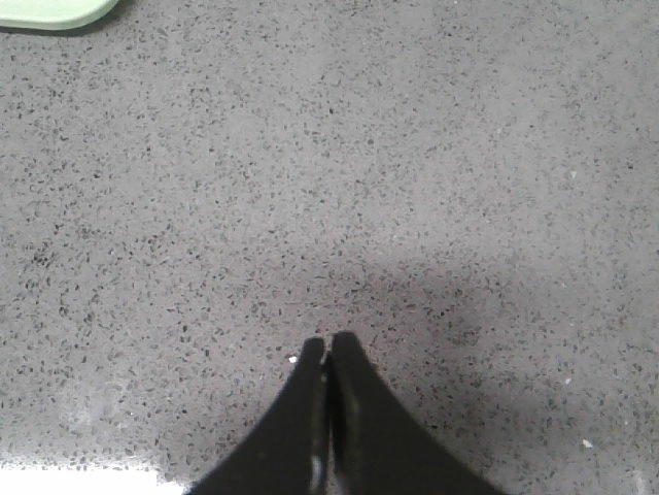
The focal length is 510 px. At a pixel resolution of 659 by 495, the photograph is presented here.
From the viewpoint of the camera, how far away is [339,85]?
0.908 feet

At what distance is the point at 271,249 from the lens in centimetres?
24.4

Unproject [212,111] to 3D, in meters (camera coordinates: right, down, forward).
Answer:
(-0.059, -0.064, 0.263)

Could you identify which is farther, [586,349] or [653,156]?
[653,156]

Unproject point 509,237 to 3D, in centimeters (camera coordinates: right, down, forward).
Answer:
(9.4, 0.1, 26.1)

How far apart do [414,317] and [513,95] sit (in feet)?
0.47

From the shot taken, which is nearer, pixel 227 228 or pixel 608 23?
pixel 227 228

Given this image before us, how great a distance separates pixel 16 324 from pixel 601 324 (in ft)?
0.89

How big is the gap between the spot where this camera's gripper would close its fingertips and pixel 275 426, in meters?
0.04

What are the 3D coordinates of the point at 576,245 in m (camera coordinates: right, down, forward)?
(0.129, 0.005, 0.264)

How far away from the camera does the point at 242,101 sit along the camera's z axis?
267mm

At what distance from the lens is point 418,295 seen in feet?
0.81

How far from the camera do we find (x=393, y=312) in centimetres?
24.2

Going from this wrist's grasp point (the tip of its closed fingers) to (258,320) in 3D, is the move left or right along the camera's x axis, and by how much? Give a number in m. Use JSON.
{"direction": "left", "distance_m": 0.034}

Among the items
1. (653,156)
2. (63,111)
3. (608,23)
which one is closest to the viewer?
(63,111)

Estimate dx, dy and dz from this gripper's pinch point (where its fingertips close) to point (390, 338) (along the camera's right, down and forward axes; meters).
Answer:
(0.027, 0.016, 0.121)

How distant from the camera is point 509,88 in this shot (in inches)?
11.41

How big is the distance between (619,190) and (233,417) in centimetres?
23.2

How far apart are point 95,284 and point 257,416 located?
9.4 centimetres

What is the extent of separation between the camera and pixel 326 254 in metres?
0.25

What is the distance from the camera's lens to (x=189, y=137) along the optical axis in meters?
0.26

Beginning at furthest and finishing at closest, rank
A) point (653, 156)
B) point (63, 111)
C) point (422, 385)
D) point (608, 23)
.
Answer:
1. point (608, 23)
2. point (653, 156)
3. point (63, 111)
4. point (422, 385)

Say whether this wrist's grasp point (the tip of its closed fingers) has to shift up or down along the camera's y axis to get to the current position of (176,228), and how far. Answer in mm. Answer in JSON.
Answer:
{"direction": "up", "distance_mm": 35}

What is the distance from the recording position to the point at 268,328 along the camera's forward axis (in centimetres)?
23.2

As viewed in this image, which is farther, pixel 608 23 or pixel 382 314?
pixel 608 23

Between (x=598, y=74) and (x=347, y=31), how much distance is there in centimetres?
15.0

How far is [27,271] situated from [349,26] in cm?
20.8
